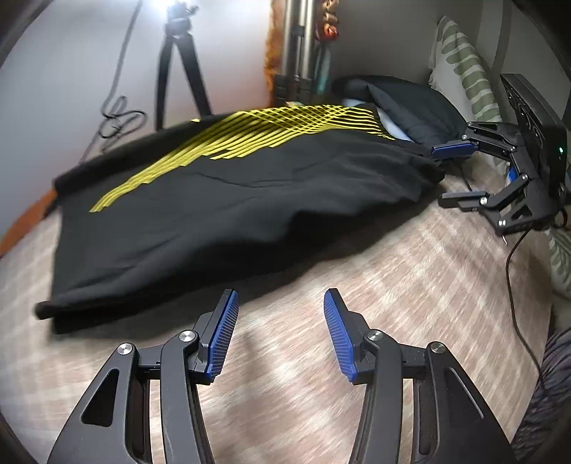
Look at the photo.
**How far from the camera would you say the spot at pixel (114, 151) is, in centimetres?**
Approximately 18.7 cm.

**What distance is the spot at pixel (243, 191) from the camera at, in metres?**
Somewhere near 0.188 m.

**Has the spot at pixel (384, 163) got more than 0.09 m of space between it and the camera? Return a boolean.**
True

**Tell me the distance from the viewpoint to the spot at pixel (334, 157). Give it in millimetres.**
Maybe 229 mm.

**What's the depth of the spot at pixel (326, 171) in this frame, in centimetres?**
Approximately 20.8 cm.

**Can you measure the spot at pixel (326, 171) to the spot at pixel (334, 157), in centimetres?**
About 3.5 cm, straight-line.

